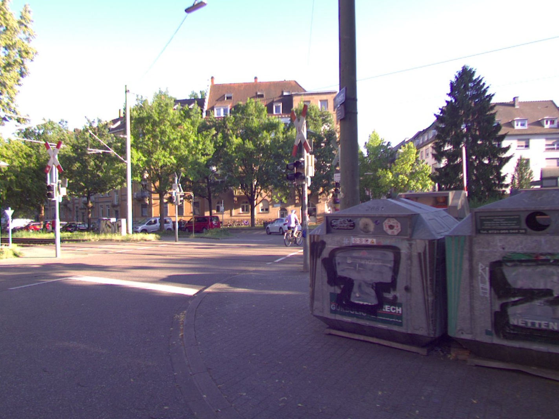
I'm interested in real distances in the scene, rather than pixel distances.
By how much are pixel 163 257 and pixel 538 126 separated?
62303 mm

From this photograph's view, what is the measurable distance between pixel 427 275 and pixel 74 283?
7.89m

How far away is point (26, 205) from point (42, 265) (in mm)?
30533

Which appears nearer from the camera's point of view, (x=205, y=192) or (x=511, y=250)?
(x=511, y=250)

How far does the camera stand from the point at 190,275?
1027 cm

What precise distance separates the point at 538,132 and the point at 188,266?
6220cm

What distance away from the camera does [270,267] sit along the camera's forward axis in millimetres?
11742

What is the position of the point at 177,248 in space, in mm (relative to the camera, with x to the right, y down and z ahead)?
(-5234, 1960, 19779)

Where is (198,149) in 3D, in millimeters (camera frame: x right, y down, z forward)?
(-6798, -4924, 32618)

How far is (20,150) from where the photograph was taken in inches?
1594

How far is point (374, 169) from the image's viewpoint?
264 feet

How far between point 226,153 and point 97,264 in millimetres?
34137

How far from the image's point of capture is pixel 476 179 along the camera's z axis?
3584 centimetres

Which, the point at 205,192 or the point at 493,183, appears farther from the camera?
the point at 205,192

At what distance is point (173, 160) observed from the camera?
3050 cm

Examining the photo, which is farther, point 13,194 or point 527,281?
point 13,194

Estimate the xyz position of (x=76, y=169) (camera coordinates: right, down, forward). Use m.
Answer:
(-21.46, -4.09, 40.10)

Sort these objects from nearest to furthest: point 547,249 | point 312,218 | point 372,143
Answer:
point 547,249 → point 312,218 → point 372,143

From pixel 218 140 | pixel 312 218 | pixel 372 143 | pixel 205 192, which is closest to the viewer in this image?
pixel 218 140

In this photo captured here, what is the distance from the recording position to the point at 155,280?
30.9ft

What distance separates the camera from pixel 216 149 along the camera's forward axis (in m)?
46.0

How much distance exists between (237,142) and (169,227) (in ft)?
42.3

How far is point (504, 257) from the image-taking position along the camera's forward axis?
3.59 m
